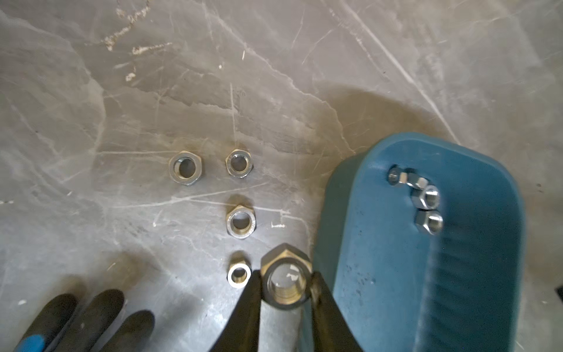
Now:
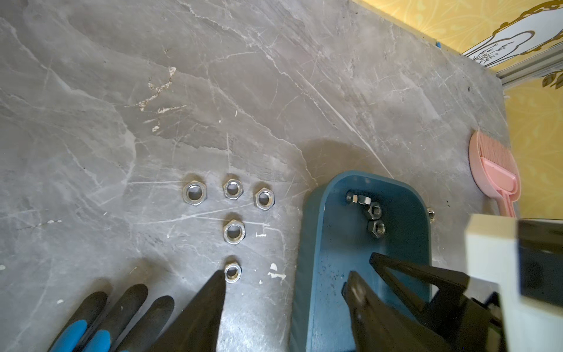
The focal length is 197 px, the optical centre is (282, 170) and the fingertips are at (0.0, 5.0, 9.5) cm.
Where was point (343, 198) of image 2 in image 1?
[384, 176]
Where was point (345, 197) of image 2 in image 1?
[388, 175]
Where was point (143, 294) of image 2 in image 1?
[114, 306]
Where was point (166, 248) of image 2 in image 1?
[153, 239]
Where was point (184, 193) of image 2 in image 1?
[173, 167]
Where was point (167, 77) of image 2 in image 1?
[144, 1]
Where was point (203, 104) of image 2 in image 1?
[197, 42]
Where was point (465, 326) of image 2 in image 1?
out of view
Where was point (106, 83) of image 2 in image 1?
[56, 8]
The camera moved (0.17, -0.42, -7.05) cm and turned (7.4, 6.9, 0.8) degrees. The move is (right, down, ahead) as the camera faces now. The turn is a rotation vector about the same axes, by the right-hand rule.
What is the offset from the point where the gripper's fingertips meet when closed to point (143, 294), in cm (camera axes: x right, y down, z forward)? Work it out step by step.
Same point in image 1: (114, 306)
Lens distortion: small
Corrected for the turn = (114, 306) rotated by (-7.4, -6.9, -0.8) degrees = (46, 373)
Parallax in x = 46 − 143 = -97 px
Pixels from centre = 46 − 282 = -236 px
Depth = (focal length × move right − pixels from centre × move ahead) ÷ parallax = (197 × 0.17 − (-236) × (-7.05)) ÷ (-97) = (33.49 − 1663.8) ÷ (-97) = -1630.31 ÷ (-97) = 16.8 cm
Right of the camera ≈ -11.9 cm
Down from the camera ≈ 9.9 cm
Offset = (right, down, depth) − fingertips = (-11.9, 9.9, 16.8) − (0.0, 5.0, 9.5) = (-11.9, 4.9, 7.3) cm
Between the fingers? no
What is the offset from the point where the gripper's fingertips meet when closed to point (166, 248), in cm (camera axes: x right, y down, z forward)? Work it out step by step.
Same point in image 1: (153, 239)
Lens distortion: small
Corrected for the turn = (153, 239) rotated by (-7.4, -6.9, -0.8) degrees = (108, 280)
Parallax in x = 108 − 166 = -58 px
Pixels from centre = 108 − 282 = -174 px
Depth = (focal length × move right − pixels from centre × move ahead) ÷ parallax = (197 × 0.17 − (-174) × (-7.05)) ÷ (-58) = (33.49 − 1226.7) ÷ (-58) = -1193.21 ÷ (-58) = 20.6 cm
Right of the camera ≈ -12.1 cm
Down from the camera ≈ 7.7 cm
Offset = (right, down, depth) − fingertips = (-12.1, 7.7, 20.6) − (0.0, 5.0, 9.5) = (-12.1, 2.7, 11.1) cm
Between the fingers? no
